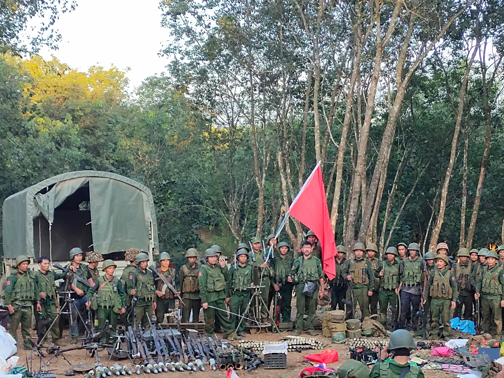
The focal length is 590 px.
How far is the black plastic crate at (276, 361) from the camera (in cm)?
1014.8
